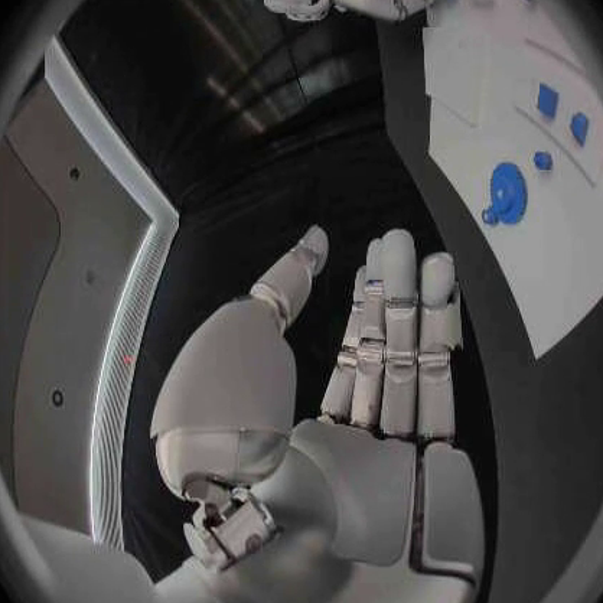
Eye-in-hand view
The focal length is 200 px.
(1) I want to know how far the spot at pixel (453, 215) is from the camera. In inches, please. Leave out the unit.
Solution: 11.7
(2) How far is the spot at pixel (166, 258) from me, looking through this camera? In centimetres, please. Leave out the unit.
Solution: 143.9
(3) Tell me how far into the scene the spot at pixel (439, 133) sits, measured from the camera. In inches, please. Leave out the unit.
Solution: 10.1
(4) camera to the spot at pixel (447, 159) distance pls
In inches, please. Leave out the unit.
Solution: 10.1
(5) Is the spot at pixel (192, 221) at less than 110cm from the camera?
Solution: No.
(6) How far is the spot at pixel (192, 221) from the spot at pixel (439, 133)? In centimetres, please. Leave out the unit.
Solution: 167.0
